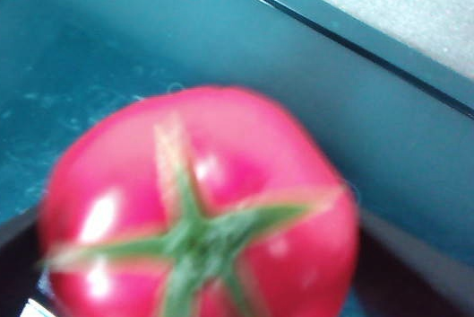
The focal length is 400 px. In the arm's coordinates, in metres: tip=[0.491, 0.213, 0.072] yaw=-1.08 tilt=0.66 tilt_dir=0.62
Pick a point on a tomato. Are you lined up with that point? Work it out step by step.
Tomato: at (202, 214)
Where the gripper would land if lowered vertically: (197, 210)
Gap right in the image ~ 0.004 m
Gap up in the image ~ -0.002 m
Image right, in the arm's axes = (cos(yaw), sin(yaw)) = (cos(-1.08), sin(-1.08)) = (0.471, -0.882)
Image up, in the arm's axes = (-sin(yaw), cos(yaw)) = (0.882, 0.471)
Move = gap right * image right + gap up * image up = 0.004 * (0.471, -0.882) + (-0.002) * (0.882, 0.471) = (0.000, -0.004) m
Target = tip + move = (0.491, 0.213) + (0.000, -0.004) = (0.491, 0.209) m
Distance to move = sqrt(0.000**2 + (-0.004)**2) = 0.004 m
Lined up (within 0.02 m)? 0.004 < 0.02, so yes
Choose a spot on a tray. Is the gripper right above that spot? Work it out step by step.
Tray: at (80, 34)
Where the gripper would land if lowered vertically: (197, 210)
Gap right in the image ~ -0.049 m
Gap up in the image ~ 0.068 m
Image right, in the arm's axes = (cos(yaw), sin(yaw)) = (cos(-1.08), sin(-1.08)) = (0.471, -0.882)
Image up, in the arm's axes = (-sin(yaw), cos(yaw)) = (0.882, 0.471)
Move = gap right * image right + gap up * image up = -0.049 * (0.471, -0.882) + 0.068 * (0.882, 0.471) = (0.037, 0.075) m
Target = tip + move = (0.491, 0.213) + (0.037, 0.075) = (0.528, 0.288) m
Distance to move = sqrt(0.037**2 + 0.075**2) = 0.084 m
Lined up (within 0.02 m)? 0.084 >= 0.02, so no
